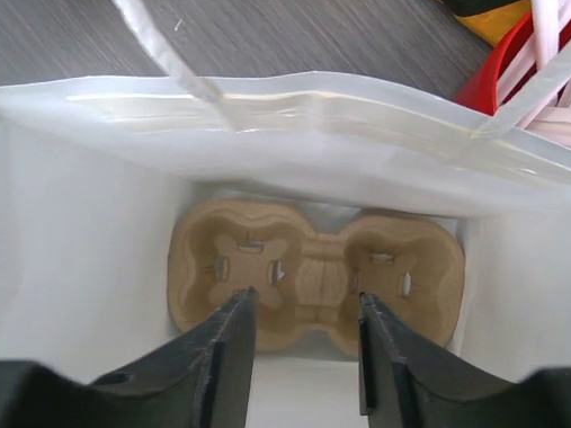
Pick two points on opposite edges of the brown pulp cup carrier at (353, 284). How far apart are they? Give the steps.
True size ~ 21.5 cm
Opposite edges: (169, 266), (461, 296)
Size in pixels = sqrt((461 - 169)**2 + (296 - 266)**2) = 294 px
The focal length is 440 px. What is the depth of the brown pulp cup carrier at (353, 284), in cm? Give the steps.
Depth = focal length * true size / size in pixels = 440 * 21.5 / 294 = 32.2 cm
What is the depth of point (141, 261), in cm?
25.8
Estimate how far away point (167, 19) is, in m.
0.376
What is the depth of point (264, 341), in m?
0.317
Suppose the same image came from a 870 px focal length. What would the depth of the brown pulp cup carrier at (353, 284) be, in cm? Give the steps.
Depth = focal length * true size / size in pixels = 870 * 21.5 / 294 = 63.6 cm
